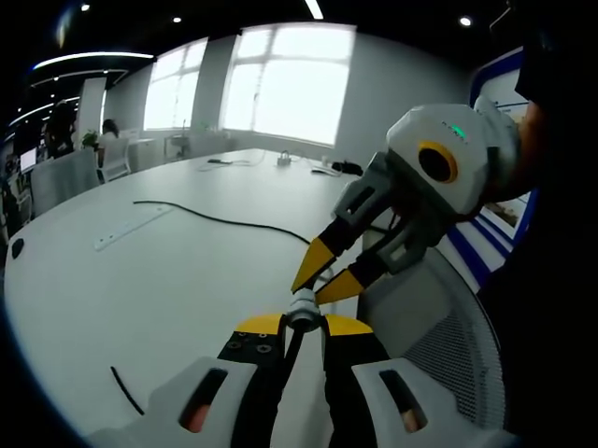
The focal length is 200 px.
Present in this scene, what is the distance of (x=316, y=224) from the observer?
62.7 centimetres

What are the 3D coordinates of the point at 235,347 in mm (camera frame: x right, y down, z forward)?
(-28, 51, 69)

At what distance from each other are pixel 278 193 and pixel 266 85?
2.389 metres

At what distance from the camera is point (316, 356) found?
241 mm

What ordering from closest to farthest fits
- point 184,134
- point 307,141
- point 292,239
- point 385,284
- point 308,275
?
1. point 308,275
2. point 385,284
3. point 292,239
4. point 307,141
5. point 184,134

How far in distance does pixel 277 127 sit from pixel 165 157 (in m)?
2.149

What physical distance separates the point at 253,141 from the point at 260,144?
120mm

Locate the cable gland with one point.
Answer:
[302,309]

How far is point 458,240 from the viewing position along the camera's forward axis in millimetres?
1560

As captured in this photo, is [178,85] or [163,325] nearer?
[163,325]

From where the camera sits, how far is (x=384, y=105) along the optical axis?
75.15 inches

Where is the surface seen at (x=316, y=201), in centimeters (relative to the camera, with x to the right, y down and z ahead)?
(5.9, -10.6, 83.2)

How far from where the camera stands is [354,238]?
15.1cm

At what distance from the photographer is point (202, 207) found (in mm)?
584

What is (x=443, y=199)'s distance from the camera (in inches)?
4.26

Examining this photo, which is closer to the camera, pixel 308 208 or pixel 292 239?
pixel 292 239

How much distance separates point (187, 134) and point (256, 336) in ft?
12.581

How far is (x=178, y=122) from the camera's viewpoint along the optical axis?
284.3 centimetres
